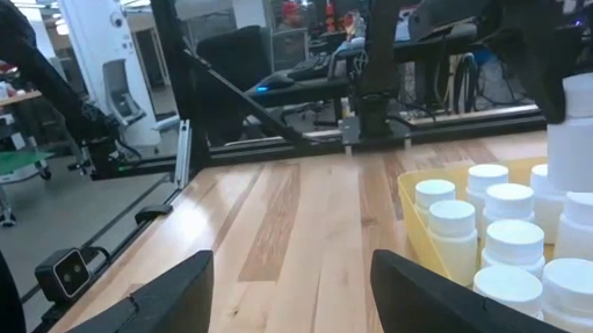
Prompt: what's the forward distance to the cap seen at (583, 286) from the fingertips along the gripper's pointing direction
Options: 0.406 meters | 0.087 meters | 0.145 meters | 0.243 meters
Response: 0.087 meters

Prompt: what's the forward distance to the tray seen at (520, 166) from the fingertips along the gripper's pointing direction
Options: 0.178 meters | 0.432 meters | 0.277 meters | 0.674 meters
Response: 0.277 meters

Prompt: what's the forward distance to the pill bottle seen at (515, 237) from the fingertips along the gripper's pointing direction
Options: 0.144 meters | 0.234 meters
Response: 0.144 meters

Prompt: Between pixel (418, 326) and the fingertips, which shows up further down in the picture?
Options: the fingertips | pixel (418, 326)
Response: pixel (418, 326)

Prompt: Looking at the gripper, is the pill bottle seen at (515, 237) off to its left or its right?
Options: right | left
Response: right

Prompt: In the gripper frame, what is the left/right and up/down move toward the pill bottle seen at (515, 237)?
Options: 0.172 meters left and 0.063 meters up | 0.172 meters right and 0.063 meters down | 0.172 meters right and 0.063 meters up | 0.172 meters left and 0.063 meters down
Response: 0.172 meters right and 0.063 meters down

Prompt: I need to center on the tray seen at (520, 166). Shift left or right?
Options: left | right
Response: right

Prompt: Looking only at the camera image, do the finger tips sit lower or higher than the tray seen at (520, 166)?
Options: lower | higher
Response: lower

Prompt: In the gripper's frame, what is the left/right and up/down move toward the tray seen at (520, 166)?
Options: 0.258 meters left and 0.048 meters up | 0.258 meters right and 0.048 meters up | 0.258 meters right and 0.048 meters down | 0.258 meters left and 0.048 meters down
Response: 0.258 meters right and 0.048 meters down

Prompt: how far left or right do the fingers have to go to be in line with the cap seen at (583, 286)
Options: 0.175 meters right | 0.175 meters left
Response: 0.175 meters right

